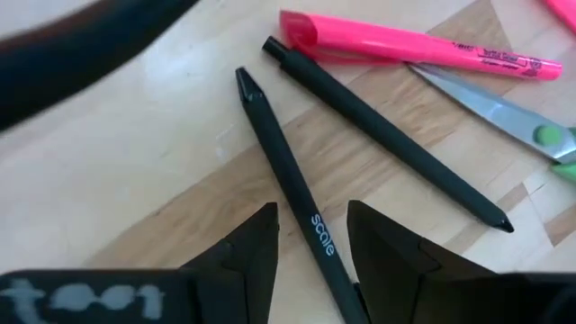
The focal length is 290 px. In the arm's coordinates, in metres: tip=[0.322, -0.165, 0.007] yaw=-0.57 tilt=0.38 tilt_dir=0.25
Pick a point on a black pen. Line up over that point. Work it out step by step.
Black pen: at (292, 180)
Spot straight below the gripper: (308, 210)
Error right in the picture ≈ -0.007 m
Error up in the picture ≈ 0.012 m
Picture right, in the arm's axes = (cos(yaw), sin(yaw)) = (cos(-0.57), sin(-0.57)) = (0.842, -0.540)
Picture up, in the arm's axes = (-sin(yaw), cos(yaw)) = (0.540, 0.842)
Move = error right × picture right + error up × picture up = -0.007 × (0.842, -0.540) + 0.012 × (0.540, 0.842) = (0.001, 0.014) m
Target = tip + move = (0.322, -0.165) + (0.001, 0.014) = (0.323, -0.151) m
Length of the move = √(0.001² + 0.014²) = 0.014 m
Lined up already (within 0.02 m)? 0.014 < 0.02, so yes
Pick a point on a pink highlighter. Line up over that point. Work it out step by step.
Pink highlighter: at (406, 45)
Spot straight below the gripper: (308, 210)
Error right in the picture ≈ 0.041 m
Error up in the picture ≈ 0.068 m
Picture right, in the arm's axes = (cos(yaw), sin(yaw)) = (cos(-0.57), sin(-0.57)) = (0.842, -0.540)
Picture up, in the arm's axes = (-sin(yaw), cos(yaw)) = (0.540, 0.842)
Move = error right × picture right + error up × picture up = 0.041 × (0.842, -0.540) + 0.068 × (0.540, 0.842) = (0.071, 0.035) m
Target = tip + move = (0.322, -0.165) + (0.071, 0.035) = (0.393, -0.130) m
Length of the move = √(0.071² + 0.035²) = 0.079 m
Lined up already (within 0.02 m)? 0.079 ≥ 0.02, so no
